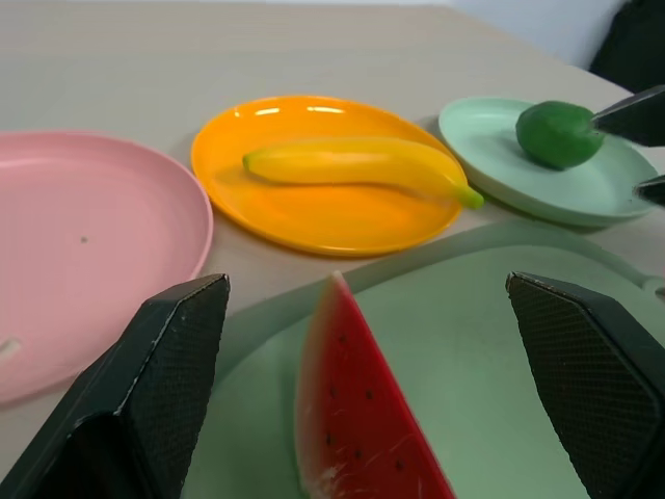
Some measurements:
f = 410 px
Along the camera's viewing axis, the spot at <280, 242> is 0.236 meters out.
Between the spot at <343, 189> and the pink plate at <94, 244>, the one more in the foreground is the pink plate at <94, 244>.
Looking at the spot at <270, 435> and the spot at <647, 357>, what sits nearer the lens is the spot at <647, 357>.
Looking through the camera, the spot at <285, 355> is about 0.184 meters away.
The depth of the spot at <520, 250> is 0.279 meters.
